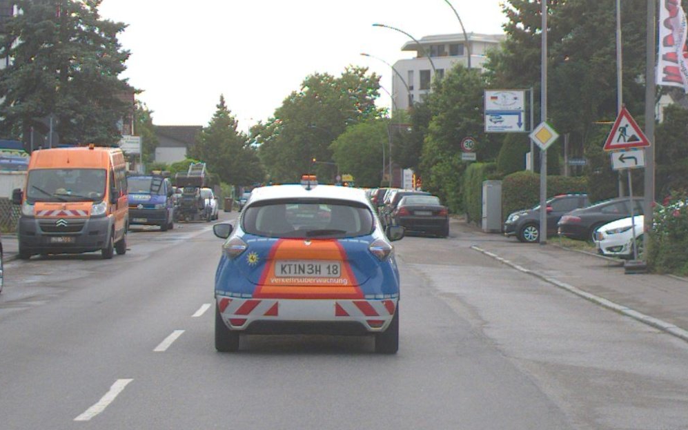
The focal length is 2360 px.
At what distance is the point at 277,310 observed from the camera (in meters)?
20.8

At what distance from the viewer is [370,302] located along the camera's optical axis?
20.8 meters

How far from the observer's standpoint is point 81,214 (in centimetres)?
5156

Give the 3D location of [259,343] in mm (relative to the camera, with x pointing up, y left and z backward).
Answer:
(-1233, 813, -22911)

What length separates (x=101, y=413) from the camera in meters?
16.0

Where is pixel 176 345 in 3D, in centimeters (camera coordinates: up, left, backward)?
(-124, 160, -2262)

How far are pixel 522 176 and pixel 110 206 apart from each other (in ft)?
97.2

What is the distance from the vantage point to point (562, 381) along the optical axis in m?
19.2

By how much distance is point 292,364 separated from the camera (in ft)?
66.7

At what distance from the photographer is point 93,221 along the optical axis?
51.7 metres

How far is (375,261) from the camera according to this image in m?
20.9

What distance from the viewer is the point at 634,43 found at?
2938 inches

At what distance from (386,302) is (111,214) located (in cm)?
3121

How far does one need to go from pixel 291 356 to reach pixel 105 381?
2906 millimetres

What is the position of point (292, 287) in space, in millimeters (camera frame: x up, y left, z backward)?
(-635, 449, -20831)
